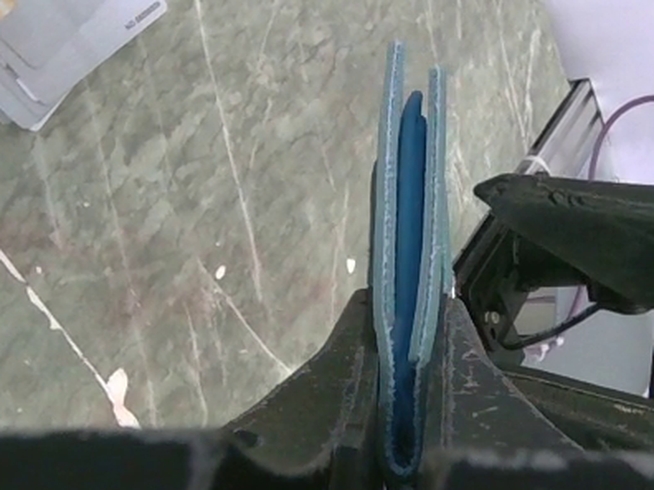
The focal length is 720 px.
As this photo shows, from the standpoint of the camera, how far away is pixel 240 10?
422 mm

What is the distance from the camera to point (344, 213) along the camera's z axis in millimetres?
478

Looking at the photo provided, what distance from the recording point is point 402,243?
0.12 meters

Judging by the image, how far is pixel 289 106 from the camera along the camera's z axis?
448mm

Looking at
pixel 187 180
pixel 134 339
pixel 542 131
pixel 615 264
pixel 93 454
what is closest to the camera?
pixel 93 454

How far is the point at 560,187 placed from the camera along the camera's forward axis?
0.16m

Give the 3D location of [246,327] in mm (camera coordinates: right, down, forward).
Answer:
(-43, 46, 414)

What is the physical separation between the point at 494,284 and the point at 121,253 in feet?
1.11

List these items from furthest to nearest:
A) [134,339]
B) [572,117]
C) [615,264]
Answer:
1. [572,117]
2. [134,339]
3. [615,264]

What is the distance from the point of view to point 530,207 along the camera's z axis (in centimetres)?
16.5

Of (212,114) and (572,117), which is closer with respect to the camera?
(212,114)

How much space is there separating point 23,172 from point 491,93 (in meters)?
0.43

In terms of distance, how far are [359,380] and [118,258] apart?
28.2 centimetres

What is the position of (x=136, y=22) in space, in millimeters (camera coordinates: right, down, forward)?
(-89, -106, 355)

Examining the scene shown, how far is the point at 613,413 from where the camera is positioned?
0.14 m

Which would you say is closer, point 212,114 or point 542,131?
point 212,114

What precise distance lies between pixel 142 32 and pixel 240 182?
9.3 centimetres

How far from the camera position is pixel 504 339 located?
23.94 inches

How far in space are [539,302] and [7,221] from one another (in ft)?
1.52

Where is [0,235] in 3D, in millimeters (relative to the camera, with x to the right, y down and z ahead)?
(-133, -4, 321)

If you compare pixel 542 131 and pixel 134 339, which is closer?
pixel 134 339

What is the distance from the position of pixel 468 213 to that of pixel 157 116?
29.8 cm

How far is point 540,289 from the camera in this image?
65.2cm
